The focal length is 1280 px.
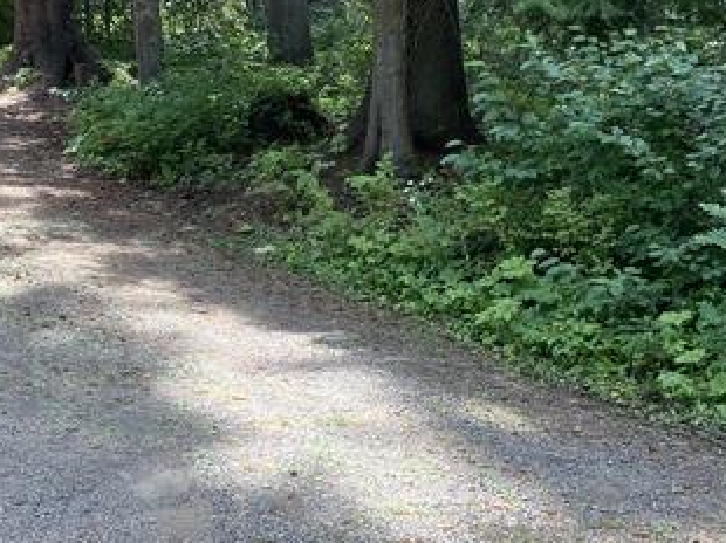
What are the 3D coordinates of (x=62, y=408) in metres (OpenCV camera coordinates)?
(-1.44, 0.65, 6.05)

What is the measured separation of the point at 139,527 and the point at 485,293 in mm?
3745

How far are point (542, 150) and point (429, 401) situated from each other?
8.96 feet

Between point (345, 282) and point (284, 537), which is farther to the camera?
point (345, 282)

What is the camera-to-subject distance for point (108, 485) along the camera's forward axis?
5118mm

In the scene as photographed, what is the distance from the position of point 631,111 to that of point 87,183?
633 cm

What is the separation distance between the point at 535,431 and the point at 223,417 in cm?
145

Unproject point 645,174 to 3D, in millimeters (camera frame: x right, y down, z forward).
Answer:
(1682, -578, 7724)

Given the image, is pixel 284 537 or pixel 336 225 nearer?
pixel 284 537

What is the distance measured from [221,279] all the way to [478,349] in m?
2.33

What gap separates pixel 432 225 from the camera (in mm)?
8842

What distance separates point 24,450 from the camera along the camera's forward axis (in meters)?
5.50

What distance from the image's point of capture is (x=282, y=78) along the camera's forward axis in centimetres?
1410

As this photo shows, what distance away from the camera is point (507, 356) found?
722 cm

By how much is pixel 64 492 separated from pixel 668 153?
14.9 feet

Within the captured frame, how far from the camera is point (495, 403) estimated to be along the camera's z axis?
20.8 feet

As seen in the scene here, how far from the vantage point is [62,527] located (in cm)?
472

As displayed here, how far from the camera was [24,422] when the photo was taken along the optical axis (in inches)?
230

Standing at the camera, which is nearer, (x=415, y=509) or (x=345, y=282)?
(x=415, y=509)

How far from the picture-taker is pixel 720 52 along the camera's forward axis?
920 cm

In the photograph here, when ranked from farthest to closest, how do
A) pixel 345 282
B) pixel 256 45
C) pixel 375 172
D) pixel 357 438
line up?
1. pixel 256 45
2. pixel 375 172
3. pixel 345 282
4. pixel 357 438

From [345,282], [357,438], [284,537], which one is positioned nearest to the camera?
[284,537]

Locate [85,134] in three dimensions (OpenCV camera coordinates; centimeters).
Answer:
(-305, -150, 1400)
